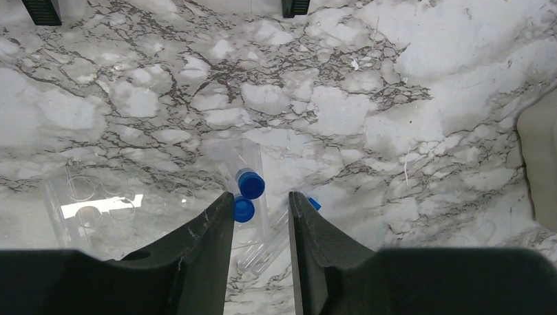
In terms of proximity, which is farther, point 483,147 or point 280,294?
point 483,147

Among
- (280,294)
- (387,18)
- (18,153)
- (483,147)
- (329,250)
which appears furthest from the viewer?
(483,147)

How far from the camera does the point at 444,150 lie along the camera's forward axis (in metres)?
0.31

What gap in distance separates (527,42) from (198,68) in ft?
1.10

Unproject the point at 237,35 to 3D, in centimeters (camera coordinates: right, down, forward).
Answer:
(-3.0, -8.9, 21.8)

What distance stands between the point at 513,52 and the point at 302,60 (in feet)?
0.78

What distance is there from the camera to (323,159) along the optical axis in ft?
0.87

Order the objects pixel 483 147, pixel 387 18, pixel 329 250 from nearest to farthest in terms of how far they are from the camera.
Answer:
pixel 329 250
pixel 387 18
pixel 483 147

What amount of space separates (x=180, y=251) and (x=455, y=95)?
0.31 m

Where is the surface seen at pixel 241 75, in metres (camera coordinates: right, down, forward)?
(-0.028, -0.062, 0.225)

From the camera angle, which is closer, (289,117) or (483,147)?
(289,117)

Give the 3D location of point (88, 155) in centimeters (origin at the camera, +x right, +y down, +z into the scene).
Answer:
(-13.1, -0.2, 20.4)

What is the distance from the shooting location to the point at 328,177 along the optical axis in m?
0.27

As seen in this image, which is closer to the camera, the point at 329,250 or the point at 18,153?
the point at 329,250

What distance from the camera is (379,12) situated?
249 millimetres

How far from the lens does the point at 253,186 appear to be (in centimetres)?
15.3

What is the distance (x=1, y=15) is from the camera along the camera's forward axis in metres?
0.17

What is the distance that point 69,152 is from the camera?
200 millimetres

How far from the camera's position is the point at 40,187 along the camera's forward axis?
199mm

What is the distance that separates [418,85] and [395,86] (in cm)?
2.6

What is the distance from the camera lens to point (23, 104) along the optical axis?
186mm

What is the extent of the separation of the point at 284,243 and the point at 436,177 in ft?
0.57

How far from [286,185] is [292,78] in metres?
0.09
